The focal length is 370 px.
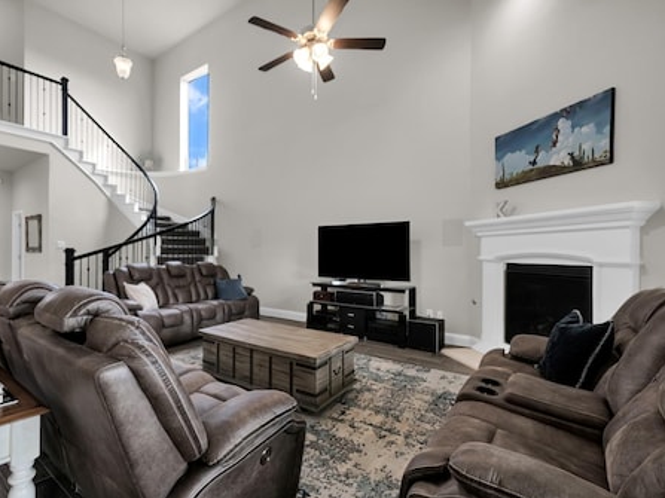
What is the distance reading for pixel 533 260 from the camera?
3879 mm

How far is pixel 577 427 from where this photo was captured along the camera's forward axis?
156 cm

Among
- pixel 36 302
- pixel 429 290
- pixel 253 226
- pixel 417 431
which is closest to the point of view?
pixel 36 302

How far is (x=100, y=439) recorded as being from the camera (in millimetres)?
1099

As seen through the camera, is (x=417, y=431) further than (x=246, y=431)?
Yes

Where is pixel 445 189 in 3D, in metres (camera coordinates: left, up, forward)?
(-1.34, 0.72, 4.71)

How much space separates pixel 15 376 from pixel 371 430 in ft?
6.61

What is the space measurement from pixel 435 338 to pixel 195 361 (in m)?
2.59

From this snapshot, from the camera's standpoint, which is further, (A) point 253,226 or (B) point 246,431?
(A) point 253,226

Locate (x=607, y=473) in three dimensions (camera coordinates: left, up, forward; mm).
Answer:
(-806, -669, 1183)

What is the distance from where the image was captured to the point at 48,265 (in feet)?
18.9

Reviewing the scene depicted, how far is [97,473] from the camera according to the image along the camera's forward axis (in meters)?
1.26

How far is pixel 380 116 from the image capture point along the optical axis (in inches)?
205

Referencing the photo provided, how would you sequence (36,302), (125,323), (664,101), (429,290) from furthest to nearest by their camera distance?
(429,290)
(664,101)
(36,302)
(125,323)

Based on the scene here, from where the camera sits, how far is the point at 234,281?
524cm

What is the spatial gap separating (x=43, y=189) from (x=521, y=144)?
22.9 ft

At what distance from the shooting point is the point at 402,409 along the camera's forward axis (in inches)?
108

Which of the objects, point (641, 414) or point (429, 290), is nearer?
point (641, 414)

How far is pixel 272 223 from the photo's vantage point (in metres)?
6.29

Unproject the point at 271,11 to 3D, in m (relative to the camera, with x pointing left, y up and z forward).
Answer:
(1.08, 4.07, 6.37)

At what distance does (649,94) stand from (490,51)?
1680mm

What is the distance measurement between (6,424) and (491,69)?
16.3ft

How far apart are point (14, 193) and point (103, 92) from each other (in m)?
2.86
